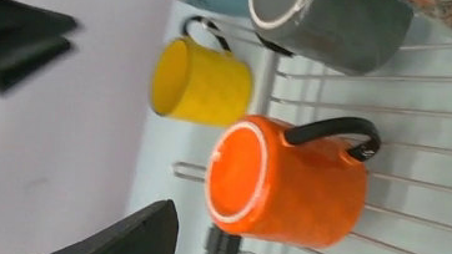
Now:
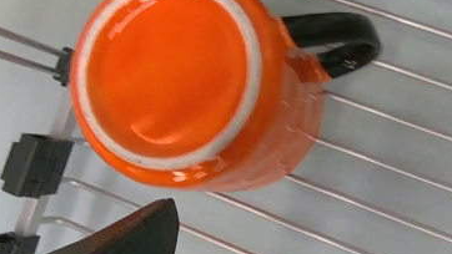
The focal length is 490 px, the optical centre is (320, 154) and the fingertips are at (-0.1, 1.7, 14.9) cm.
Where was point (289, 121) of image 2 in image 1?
[308, 188]
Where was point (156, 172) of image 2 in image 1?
[232, 223]
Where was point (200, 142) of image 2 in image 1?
[246, 202]
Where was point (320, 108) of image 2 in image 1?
[362, 184]
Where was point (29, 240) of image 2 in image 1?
out of view
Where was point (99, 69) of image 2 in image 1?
[213, 176]
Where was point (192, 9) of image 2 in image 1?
[244, 136]
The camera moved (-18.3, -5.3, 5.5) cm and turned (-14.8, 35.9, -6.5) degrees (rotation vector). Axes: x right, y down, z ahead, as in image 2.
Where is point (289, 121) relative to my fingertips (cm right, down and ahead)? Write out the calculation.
In image 1: (308, 188)
Lens distortion: small
Without the rotation = (308, 188) rotated by (14.8, -35.9, 6.5) degrees = (-55, 24)
Shift in x = -55 - 289 = -344 px
Pixels from centre = -55 - 320 = -375 px
Depth = (focal length * move right - pixels from centre * move ahead) / shift = (490 * (-18.3) - (-375) * 5.5) / (-344) = (-8967 - (-2062.5)) / (-344) = -6904.5 / (-344) = 20.1 cm
Right of the camera = (x - centre x) * depth / focal length = (289 - 320) * 20.1 / 490 = -1.3 cm
Down from the camera = (y - centre y) * depth / focal length = (121 - 154) * 20.1 / 490 = -1.4 cm
From the fingertips = (right, down, depth) - fingertips = (-1.3, -1.4, 20.1) - (-0.1, 1.7, 14.9) = (-1.2, -3.1, 5.2) cm
If I closed now, would that point be between the fingertips? no
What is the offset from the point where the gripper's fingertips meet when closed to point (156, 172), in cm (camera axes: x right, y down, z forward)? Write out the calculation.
In image 1: (232, 223)
Lens distortion: small
Without the rotation = (232, 223) rotated by (14.8, -35.9, 6.5) degrees = (-193, 55)
Shift in x = -193 - 156 = -349 px
Pixels from centre = -193 - 320 = -513 px
Depth = (focal length * move right - pixels from centre * move ahead) / shift = (490 * (-18.3) - (-513) * 5.5) / (-349) = (-8967 - (-2821.5)) / (-349) = -6145.5 / (-349) = 17.6 cm
Right of the camera = (x - centre x) * depth / focal length = (156 - 320) * 17.6 / 490 = -5.9 cm
Down from the camera = (y - centre y) * depth / focal length = (172 - 154) * 17.6 / 490 = 0.6 cm
From the fingertips = (right, down, depth) - fingertips = (-5.9, 0.6, 17.6) - (-0.1, 1.7, 14.9) = (-5.8, -1.1, 2.7) cm
If I closed now, would that point be between the fingertips? no
